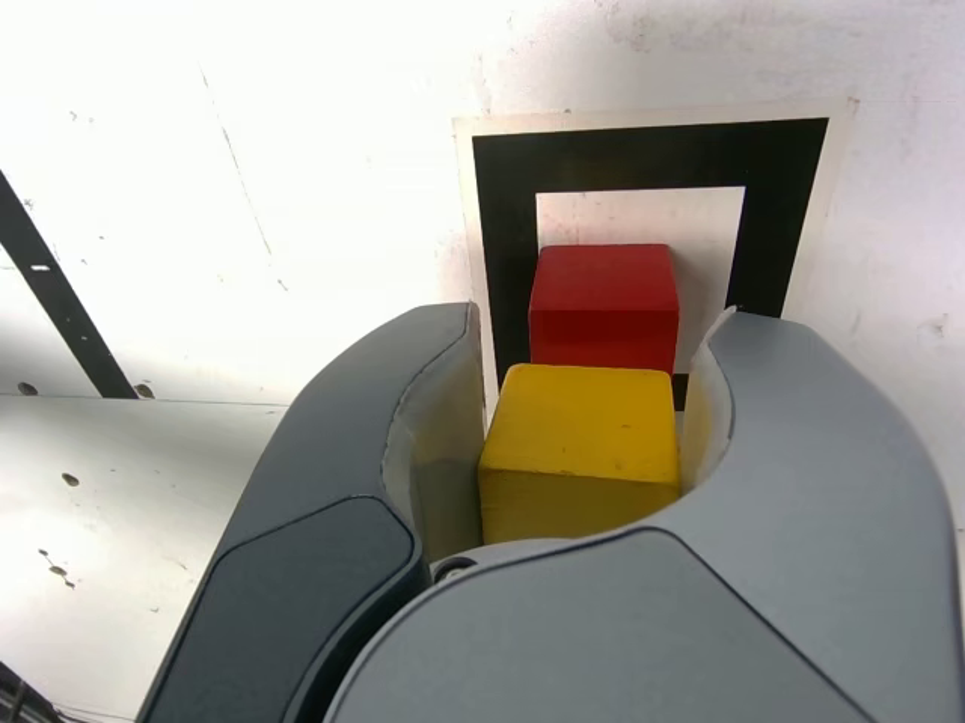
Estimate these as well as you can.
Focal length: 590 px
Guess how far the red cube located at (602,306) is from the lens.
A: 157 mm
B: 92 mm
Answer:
A
